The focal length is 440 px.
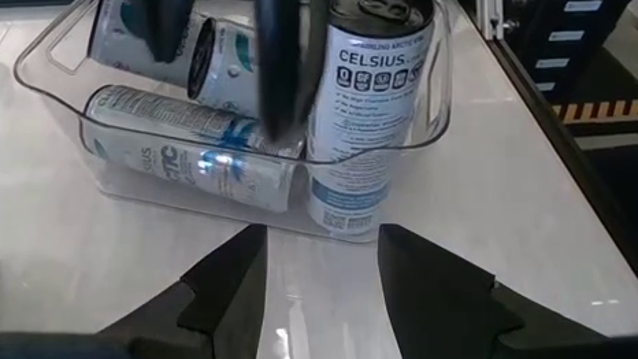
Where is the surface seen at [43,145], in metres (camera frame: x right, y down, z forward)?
(-0.232, -0.028, 0.355)

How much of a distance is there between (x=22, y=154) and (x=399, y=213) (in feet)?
1.005

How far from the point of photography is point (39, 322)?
264 millimetres

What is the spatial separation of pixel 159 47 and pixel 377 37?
13.5 cm

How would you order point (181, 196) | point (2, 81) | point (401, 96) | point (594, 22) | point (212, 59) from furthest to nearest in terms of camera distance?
point (594, 22) → point (2, 81) → point (181, 196) → point (212, 59) → point (401, 96)

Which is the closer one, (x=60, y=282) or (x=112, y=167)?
(x=60, y=282)

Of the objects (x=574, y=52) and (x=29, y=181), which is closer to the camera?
(x=29, y=181)

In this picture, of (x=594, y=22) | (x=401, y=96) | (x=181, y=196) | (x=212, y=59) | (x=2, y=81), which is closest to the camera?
(x=401, y=96)

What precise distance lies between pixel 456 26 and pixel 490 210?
255mm

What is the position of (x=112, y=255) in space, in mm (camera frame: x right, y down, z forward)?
(-141, 52, 296)

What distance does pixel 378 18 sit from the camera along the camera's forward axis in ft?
0.671

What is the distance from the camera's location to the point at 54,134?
1.193 feet

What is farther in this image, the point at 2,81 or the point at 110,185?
the point at 2,81

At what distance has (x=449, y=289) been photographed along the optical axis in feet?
0.239

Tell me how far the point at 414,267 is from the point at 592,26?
0.685 m

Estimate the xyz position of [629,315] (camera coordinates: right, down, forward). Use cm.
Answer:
(19.4, 8.5, 29.2)

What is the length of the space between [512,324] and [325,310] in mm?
229

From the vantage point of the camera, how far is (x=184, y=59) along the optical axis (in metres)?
0.277

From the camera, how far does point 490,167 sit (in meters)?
0.365

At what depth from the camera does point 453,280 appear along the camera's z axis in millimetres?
76

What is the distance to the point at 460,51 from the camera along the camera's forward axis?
1.538 ft

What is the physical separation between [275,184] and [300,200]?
0.059 metres

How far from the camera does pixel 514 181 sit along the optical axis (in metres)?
0.357
